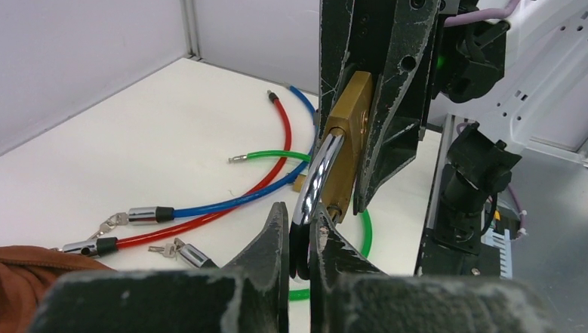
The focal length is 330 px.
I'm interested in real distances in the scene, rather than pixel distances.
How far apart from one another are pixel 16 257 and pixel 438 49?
512mm

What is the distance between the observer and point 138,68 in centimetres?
81.2

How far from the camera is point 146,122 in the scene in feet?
2.199

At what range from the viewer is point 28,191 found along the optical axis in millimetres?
520

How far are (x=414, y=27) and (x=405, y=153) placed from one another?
74 millimetres

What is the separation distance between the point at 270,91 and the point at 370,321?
2.497 ft

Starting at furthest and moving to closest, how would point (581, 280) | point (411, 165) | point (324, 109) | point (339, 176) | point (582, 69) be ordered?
point (411, 165), point (581, 280), point (582, 69), point (324, 109), point (339, 176)

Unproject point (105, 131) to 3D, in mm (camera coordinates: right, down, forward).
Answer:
(-365, -69, 642)

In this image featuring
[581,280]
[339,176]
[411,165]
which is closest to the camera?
[339,176]

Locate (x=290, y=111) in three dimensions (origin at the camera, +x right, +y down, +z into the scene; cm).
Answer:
(-0.6, -12.3, 73.3)

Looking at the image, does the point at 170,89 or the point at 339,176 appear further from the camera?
the point at 170,89

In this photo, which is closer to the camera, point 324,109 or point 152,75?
point 324,109

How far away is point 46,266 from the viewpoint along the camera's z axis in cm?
40.6

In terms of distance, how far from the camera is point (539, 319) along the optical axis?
0.104 feet

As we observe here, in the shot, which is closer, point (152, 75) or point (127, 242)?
point (127, 242)

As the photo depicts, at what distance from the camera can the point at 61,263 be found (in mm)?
409

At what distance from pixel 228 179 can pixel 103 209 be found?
7.55 inches

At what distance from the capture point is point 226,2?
2.736 ft

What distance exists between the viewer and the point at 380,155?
0.178 meters

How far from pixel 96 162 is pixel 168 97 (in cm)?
23.4

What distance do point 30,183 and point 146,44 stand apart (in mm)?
436

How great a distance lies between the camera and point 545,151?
684 mm

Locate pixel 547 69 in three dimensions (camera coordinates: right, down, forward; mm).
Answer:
(311, -119, 385)
